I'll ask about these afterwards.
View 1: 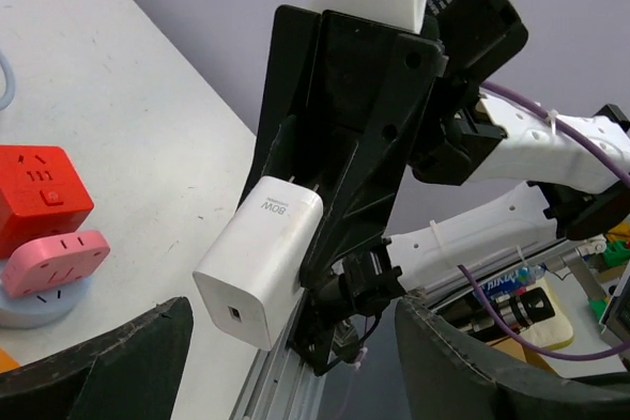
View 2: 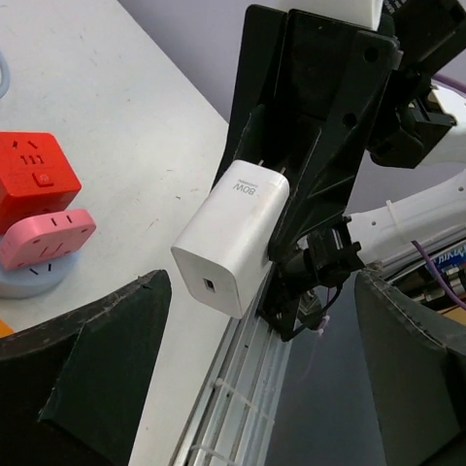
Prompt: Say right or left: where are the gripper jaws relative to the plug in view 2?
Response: right

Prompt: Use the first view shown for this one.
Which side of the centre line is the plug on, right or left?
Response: left

